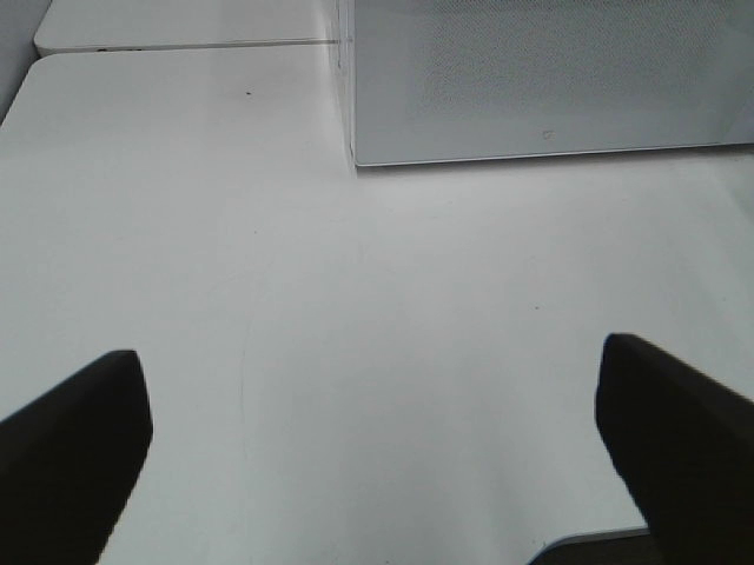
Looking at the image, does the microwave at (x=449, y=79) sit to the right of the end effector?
yes

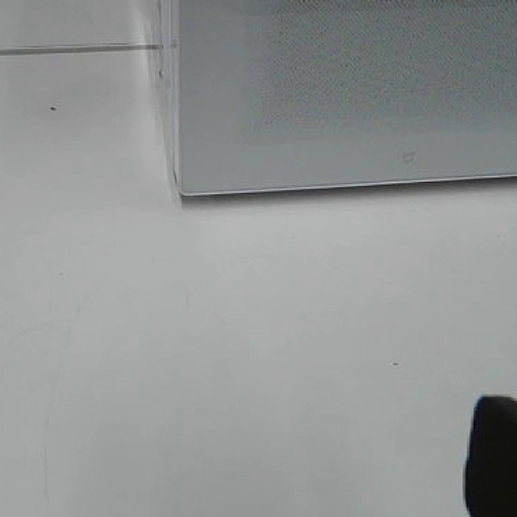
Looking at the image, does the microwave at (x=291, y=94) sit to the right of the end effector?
yes

